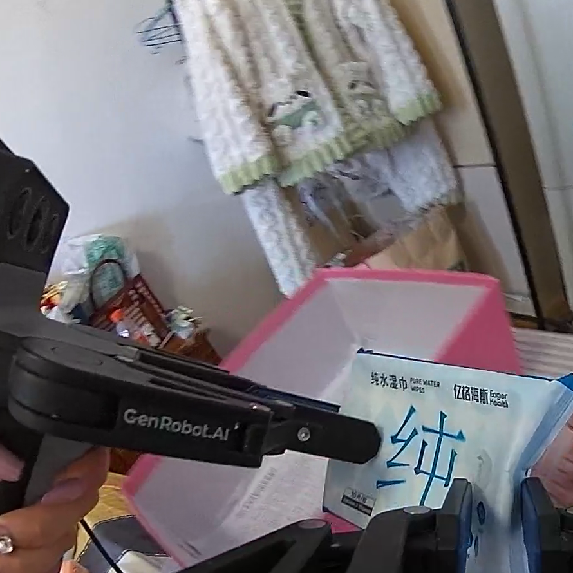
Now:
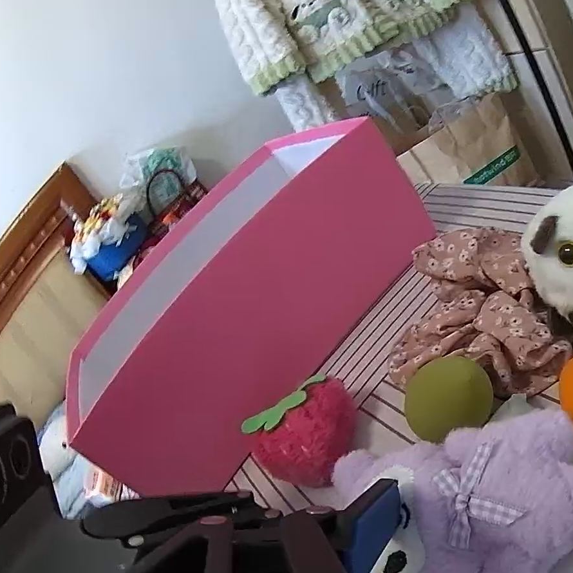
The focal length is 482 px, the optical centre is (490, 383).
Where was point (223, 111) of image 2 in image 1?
[167, 202]
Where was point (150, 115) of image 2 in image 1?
[96, 197]
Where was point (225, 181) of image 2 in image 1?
[284, 306]
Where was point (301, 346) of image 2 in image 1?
hidden
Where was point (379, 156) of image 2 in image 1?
[500, 314]
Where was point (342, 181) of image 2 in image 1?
[479, 339]
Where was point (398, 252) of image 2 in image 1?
hidden
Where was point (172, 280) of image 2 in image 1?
hidden
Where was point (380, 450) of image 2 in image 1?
out of view
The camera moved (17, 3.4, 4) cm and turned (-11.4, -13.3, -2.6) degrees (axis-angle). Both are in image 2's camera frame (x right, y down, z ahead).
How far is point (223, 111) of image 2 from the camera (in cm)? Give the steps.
Same point in image 1: (167, 202)
Lens distortion: too large to triangulate
Depth ≈ 120.3 cm
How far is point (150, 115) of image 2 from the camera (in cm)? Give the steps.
Same point in image 1: (96, 197)
Lens distortion: too large to triangulate
Depth ≈ 104.0 cm
